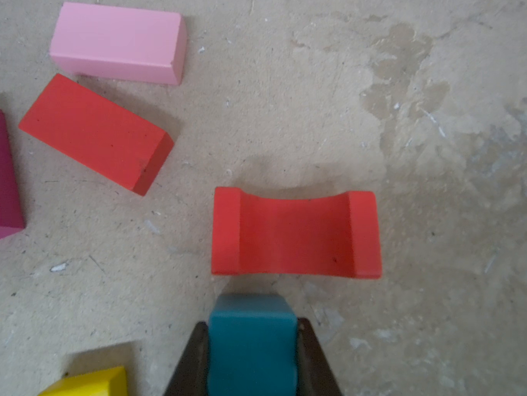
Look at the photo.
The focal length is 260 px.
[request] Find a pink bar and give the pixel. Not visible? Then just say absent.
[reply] 118,41
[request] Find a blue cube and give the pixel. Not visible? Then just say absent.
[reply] 252,355
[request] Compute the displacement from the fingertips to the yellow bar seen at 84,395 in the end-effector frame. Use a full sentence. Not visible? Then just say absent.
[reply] The TCP reaches the yellow bar seen at 84,395 after a tool-frame translation of 6 cm left, 2 cm down and 1 cm back.
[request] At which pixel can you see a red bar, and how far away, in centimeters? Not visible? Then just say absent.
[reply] 94,132, 12 cm
